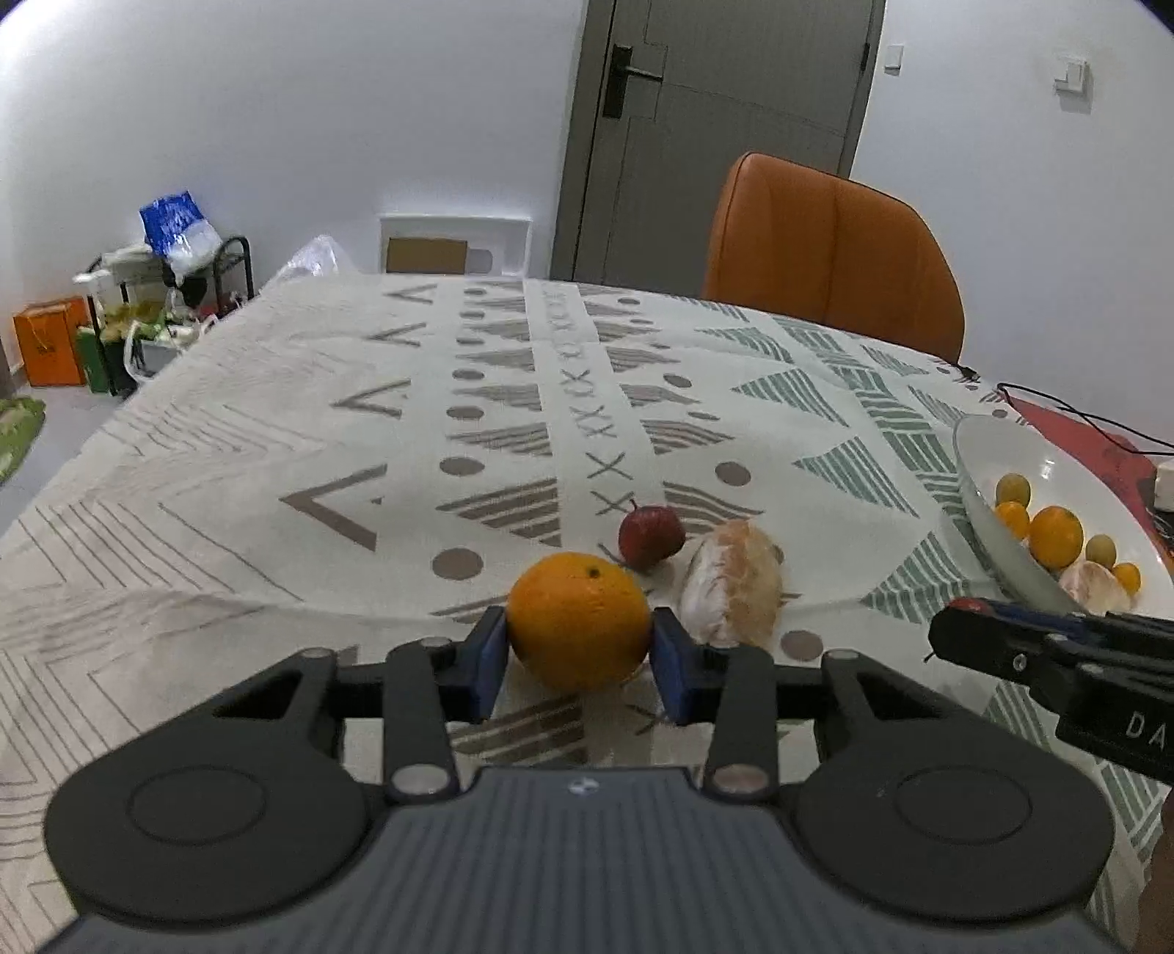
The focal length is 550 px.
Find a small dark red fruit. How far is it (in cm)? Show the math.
Location: (650, 538)
Endpoints: (647, 573), (656, 504)
Span in the image = √((656 - 647)² + (573 - 504)²) = 70 px
True span ≈ 2.6 cm
Depth = focal length × true span / span in the image = 550 × 2.6 / 70 = 20.4 cm
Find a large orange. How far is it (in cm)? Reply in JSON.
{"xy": [578, 621], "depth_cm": 13.8}
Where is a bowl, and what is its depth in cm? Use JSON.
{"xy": [984, 456], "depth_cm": 28.5}
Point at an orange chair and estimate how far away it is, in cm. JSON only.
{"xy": [833, 246], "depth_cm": 69.9}
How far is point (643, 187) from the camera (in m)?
1.442
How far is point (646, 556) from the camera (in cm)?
20.3
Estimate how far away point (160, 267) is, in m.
1.256
